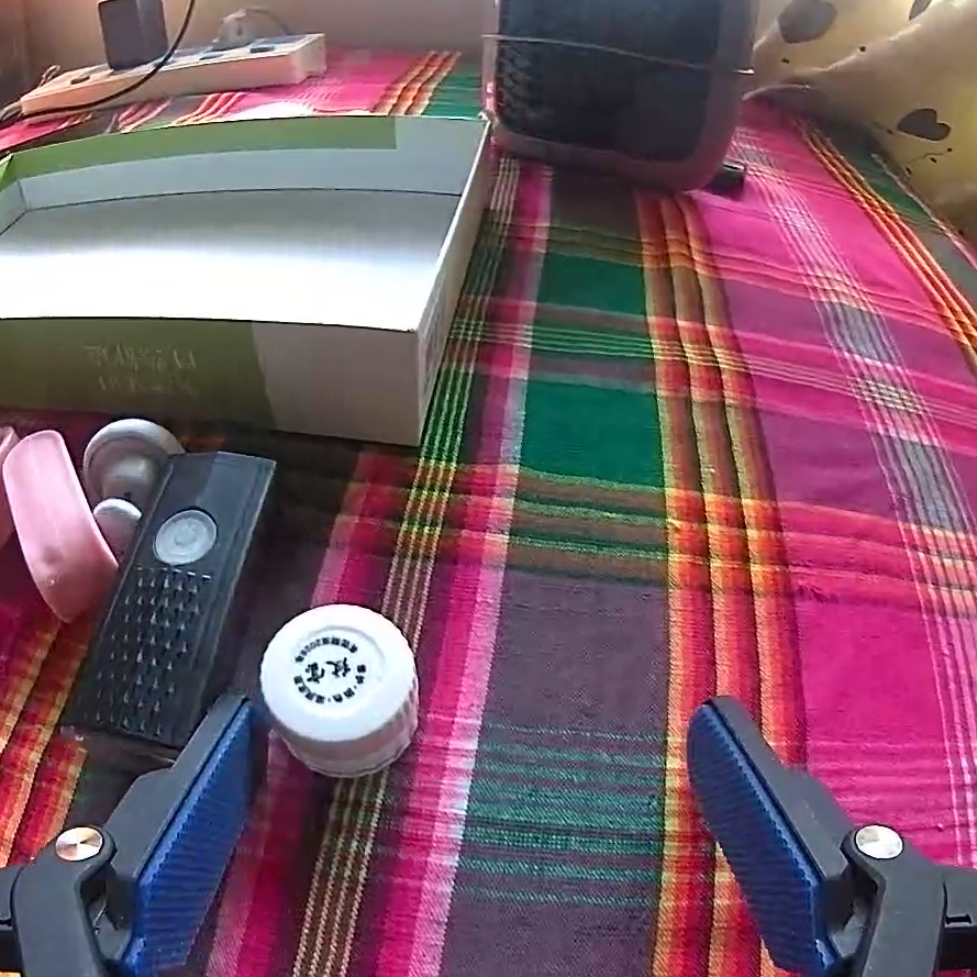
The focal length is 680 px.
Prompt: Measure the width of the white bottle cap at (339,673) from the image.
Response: About 26 mm

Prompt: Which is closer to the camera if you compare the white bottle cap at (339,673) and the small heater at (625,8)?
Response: The white bottle cap

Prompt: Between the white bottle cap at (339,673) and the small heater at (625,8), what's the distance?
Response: About 268 mm

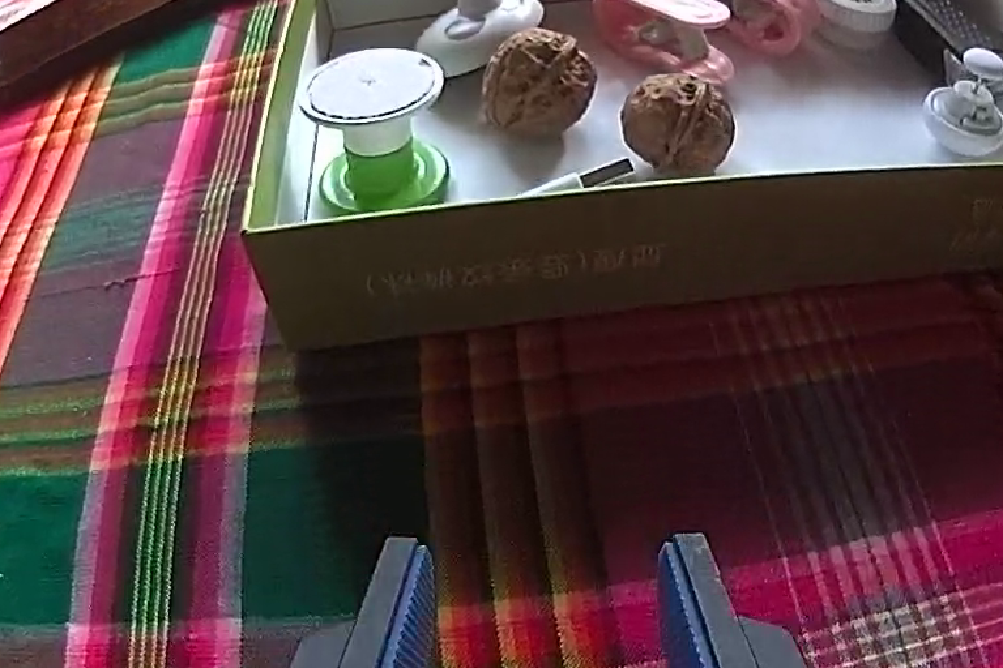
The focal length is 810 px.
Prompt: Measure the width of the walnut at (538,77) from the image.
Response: About 28 mm

